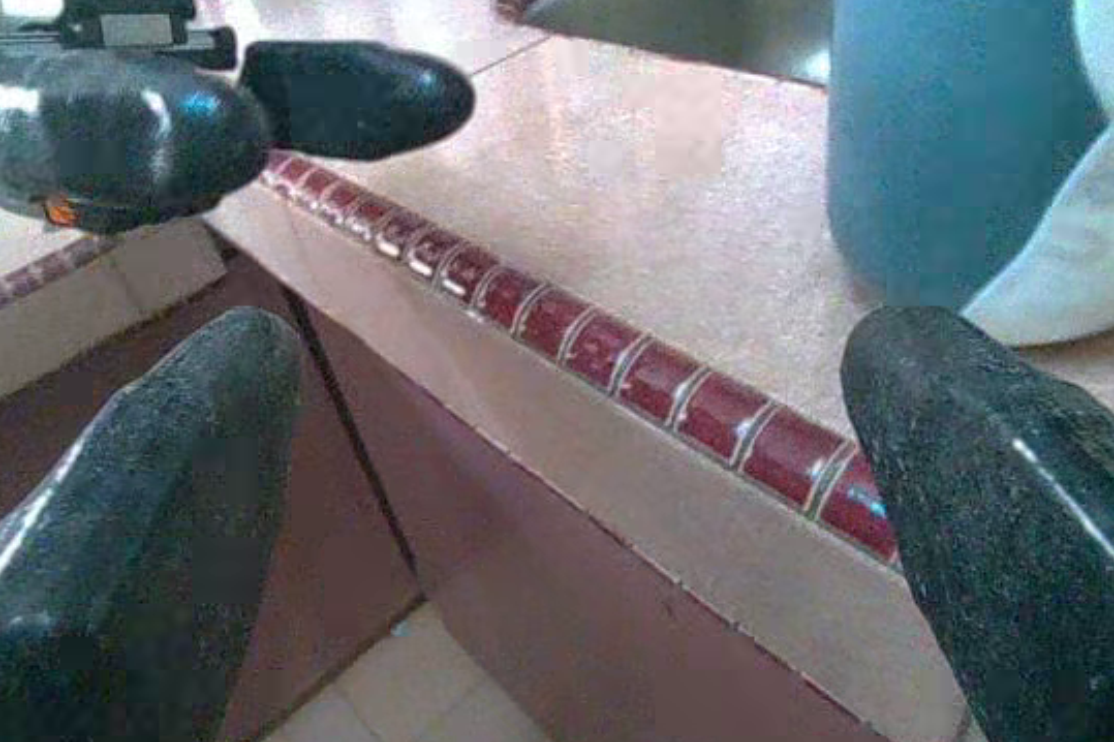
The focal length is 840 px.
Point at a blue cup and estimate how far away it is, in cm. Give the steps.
Pixel: (966, 114)
Endpoints: (831, 69), (1081, 69)
Size in the image = 1081 - 831 = 250 px
Actual size ~ 5.0 cm
Distance = focal length * actual size / size in the image = 840 * 5.0 / 250 = 16.8 cm
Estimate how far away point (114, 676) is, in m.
0.057
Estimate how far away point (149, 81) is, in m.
0.143
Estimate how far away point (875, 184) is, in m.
0.181
